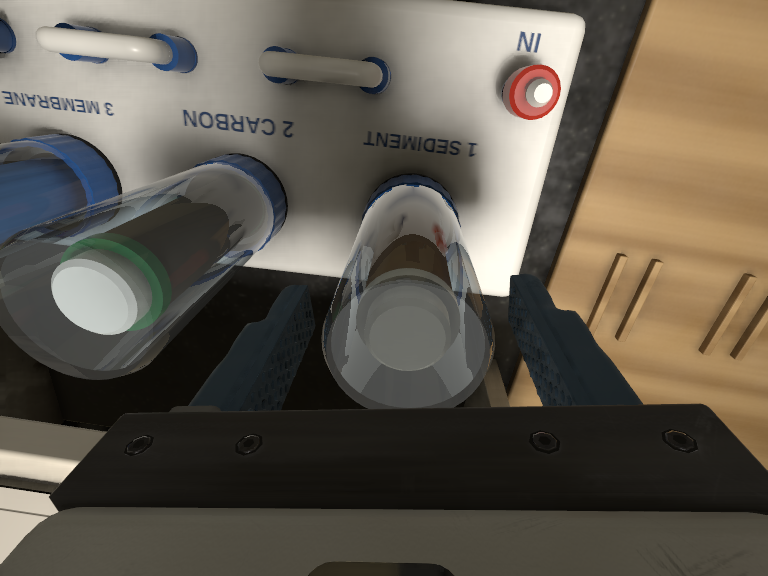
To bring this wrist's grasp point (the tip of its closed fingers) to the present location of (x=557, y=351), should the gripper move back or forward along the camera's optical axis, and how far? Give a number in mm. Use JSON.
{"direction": "back", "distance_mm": 54}

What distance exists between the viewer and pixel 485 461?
0.064 meters

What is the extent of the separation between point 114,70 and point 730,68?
0.364 meters

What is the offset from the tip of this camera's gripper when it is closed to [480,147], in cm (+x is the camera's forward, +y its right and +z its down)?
(7.7, 4.7, -8.9)

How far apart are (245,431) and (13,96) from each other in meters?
0.298

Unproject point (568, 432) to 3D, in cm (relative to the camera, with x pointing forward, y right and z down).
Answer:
(6.8, 3.1, 2.4)

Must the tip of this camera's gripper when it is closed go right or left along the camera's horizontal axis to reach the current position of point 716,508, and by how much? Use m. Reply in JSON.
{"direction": "right", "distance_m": 0.036}

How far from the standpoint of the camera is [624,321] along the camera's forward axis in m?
0.318

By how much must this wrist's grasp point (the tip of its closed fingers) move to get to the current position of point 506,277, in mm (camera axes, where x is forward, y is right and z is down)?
(112, 74, -13)

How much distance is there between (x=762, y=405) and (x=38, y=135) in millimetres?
586

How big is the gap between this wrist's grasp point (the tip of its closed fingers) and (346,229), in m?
0.119

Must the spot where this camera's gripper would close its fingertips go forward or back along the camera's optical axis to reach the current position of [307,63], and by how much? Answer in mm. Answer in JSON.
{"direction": "forward", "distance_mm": 26}

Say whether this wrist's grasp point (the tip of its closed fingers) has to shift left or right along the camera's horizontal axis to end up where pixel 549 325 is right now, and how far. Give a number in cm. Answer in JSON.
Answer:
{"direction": "right", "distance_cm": 3.9}

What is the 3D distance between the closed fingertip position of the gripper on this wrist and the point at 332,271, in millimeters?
129

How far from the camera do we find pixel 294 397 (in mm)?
396

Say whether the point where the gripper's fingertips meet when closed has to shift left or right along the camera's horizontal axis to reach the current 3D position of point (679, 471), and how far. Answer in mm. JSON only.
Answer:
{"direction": "right", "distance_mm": 34}

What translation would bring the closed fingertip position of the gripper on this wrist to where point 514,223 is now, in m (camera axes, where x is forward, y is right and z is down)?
(0.095, 0.074, -0.047)

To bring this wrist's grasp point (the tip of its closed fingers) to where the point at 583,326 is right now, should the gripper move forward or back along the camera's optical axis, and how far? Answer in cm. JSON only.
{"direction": "back", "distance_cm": 4.5}

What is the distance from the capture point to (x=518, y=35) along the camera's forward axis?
0.703 ft

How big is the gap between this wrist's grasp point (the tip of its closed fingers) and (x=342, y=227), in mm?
120
